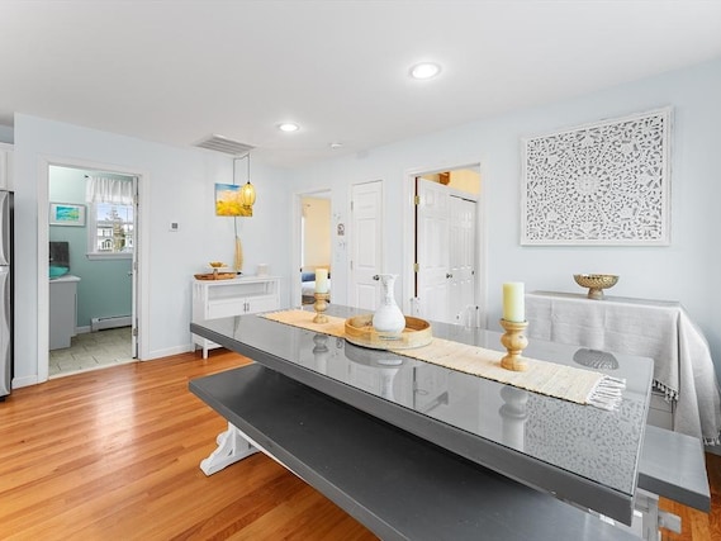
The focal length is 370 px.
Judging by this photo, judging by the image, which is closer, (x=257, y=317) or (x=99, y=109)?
(x=257, y=317)

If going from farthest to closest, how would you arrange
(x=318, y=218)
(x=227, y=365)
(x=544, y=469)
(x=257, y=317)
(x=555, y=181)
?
(x=318, y=218) > (x=227, y=365) > (x=555, y=181) > (x=257, y=317) > (x=544, y=469)

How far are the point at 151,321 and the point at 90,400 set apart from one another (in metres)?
1.20

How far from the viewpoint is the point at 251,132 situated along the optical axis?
11.6 ft

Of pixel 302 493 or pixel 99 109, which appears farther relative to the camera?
pixel 99 109

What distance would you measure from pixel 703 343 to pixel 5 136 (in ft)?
18.7

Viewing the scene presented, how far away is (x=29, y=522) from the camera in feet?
5.35

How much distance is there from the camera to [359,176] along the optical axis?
426 centimetres

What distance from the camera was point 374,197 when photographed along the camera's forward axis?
4.12m

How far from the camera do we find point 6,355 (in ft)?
9.62

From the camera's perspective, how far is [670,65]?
2.31 m

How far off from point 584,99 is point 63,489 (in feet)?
13.3

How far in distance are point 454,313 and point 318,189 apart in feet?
7.72

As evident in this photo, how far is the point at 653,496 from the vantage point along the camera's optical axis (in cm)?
129

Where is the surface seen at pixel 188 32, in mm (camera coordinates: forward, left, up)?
(1951, 927, 1280)

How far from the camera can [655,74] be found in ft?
7.91

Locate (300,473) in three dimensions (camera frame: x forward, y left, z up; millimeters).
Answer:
(1304, 213, -724)

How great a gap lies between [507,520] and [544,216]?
7.83 ft

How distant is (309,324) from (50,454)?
1.78m

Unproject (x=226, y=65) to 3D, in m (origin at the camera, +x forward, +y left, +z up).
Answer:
(2.29, 0.85, 1.29)

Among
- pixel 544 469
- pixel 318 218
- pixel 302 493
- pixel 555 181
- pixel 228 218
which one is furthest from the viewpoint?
pixel 318 218

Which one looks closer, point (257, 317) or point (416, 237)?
point (257, 317)

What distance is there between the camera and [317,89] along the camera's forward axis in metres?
2.63
